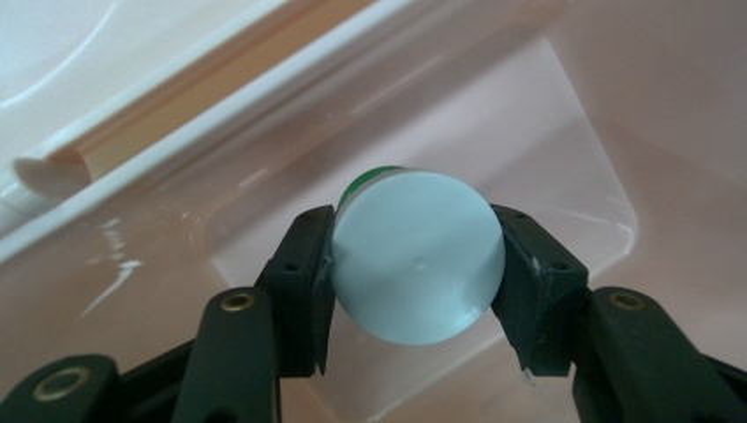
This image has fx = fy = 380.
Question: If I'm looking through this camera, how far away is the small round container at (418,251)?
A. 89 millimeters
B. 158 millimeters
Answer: A

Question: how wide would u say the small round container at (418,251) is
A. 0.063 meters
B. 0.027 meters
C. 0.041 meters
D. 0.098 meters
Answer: C

